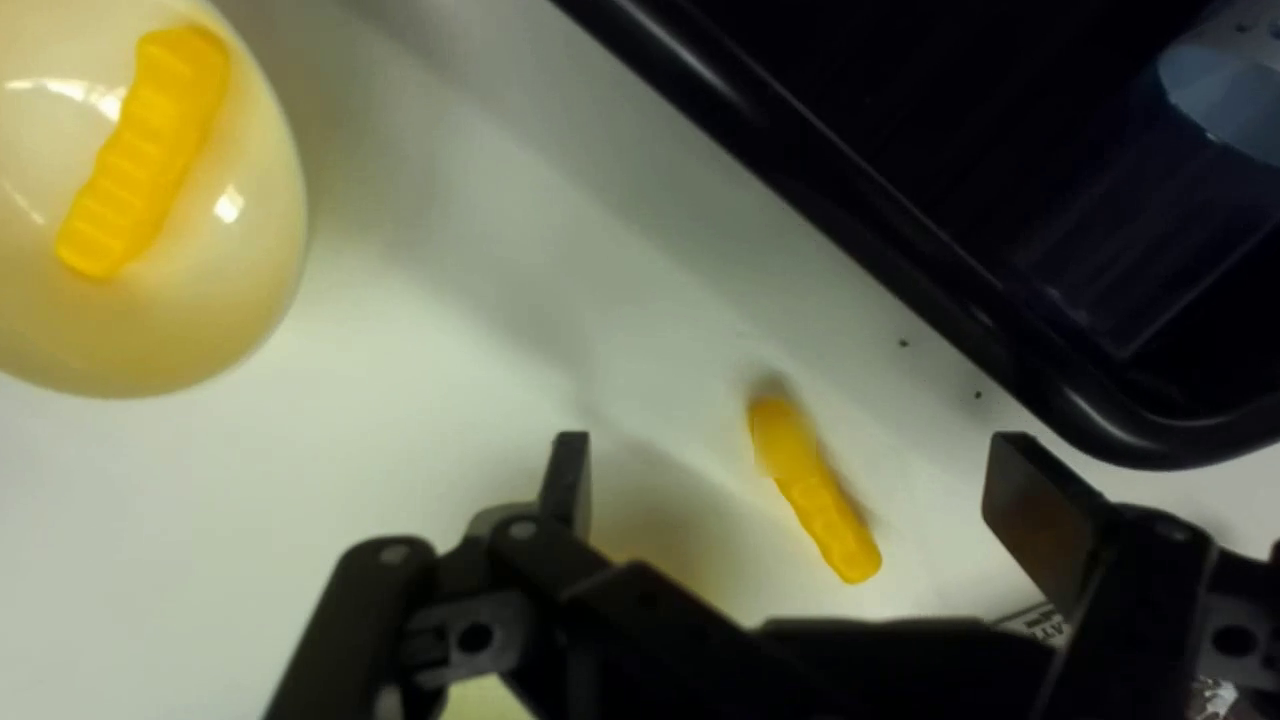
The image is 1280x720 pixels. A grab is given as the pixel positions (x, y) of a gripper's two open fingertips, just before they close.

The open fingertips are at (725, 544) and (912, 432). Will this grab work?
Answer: Yes

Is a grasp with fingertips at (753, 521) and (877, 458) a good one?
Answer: Yes

